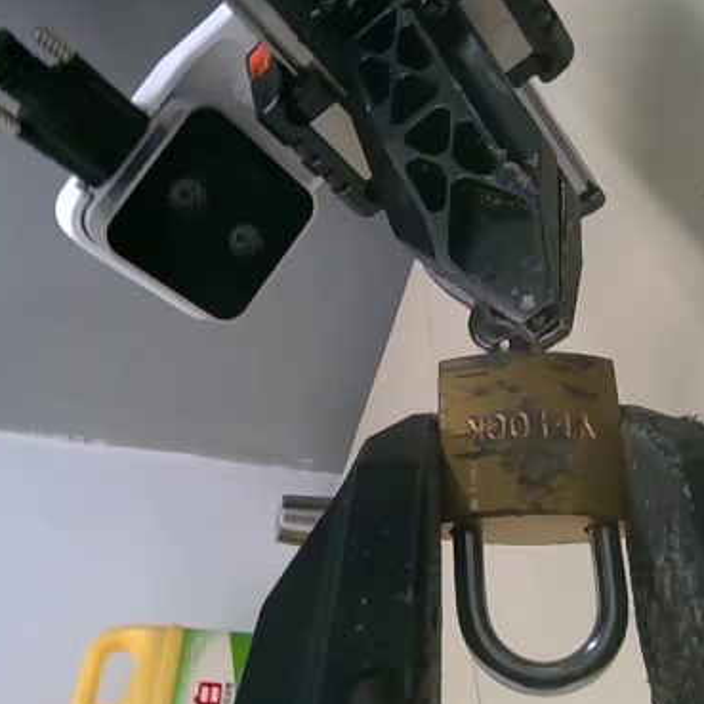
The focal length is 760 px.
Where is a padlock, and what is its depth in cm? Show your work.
Position in the image: (531, 420)
Edge pixels: (526, 351), (548, 692)
Size in the image = sqrt((548 - 526)^2 + (692 - 351)^2) = 342 px
True size ≈ 4.2 cm
Distance from the camera = focal length * true size / size in the image = 760 * 4.2 / 342 = 9.3 cm
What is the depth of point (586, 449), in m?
0.09
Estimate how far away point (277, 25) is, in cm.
12.1
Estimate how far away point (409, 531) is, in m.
0.07
